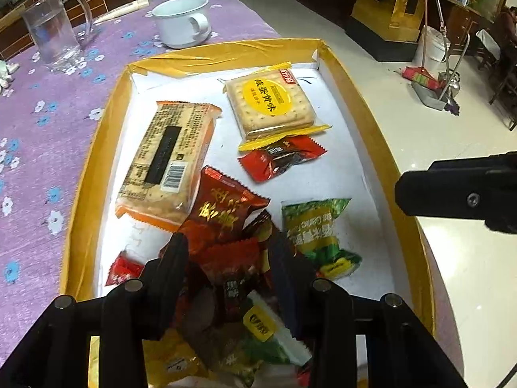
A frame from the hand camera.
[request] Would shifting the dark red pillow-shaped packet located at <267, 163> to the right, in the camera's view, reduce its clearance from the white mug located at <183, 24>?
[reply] no
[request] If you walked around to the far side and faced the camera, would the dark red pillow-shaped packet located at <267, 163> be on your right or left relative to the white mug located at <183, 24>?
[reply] left
